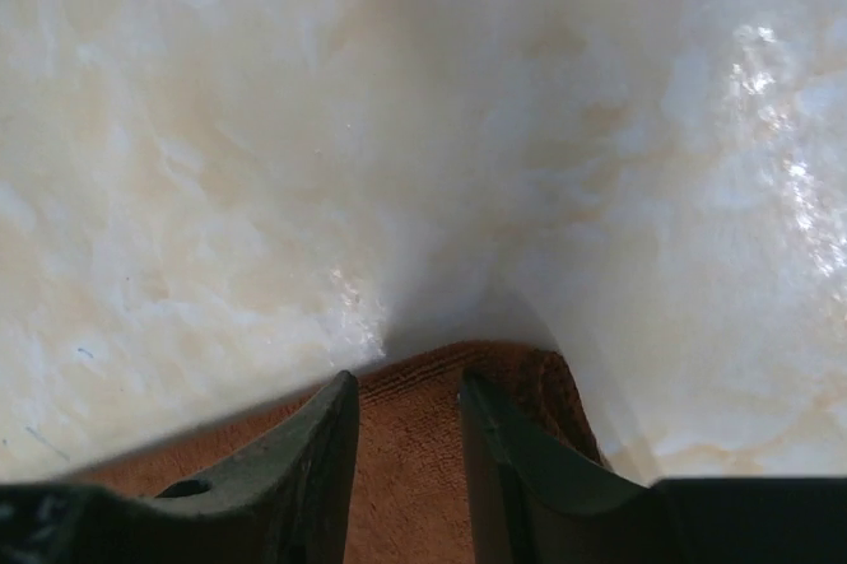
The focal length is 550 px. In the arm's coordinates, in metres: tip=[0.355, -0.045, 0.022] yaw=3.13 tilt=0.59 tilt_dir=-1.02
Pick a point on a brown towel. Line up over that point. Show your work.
Brown towel: at (409, 560)
Going straight down, the gripper lands at: (420, 372)
Gap right in the picture ≈ -0.004 m
Gap up in the picture ≈ -0.076 m
Picture right, in the arm's axes = (cos(yaw), sin(yaw)) = (cos(3.13), sin(3.13)) = (-1.000, 0.012)
Picture up, in the arm's axes = (-sin(yaw), cos(yaw)) = (-0.012, -1.000)
Move = gap right * picture right + gap up * picture up = -0.004 * (-1.000, 0.012) + (-0.076) * (-0.012, -1.000) = (0.005, 0.076) m
New position = tip + move = (0.355, -0.045) + (0.005, 0.076) = (0.360, 0.031) m
Distance to move = sqrt(0.005^2 + 0.076^2) = 0.076 m
Lined up already (within 0.02 m)? 0.076 >= 0.02, so no
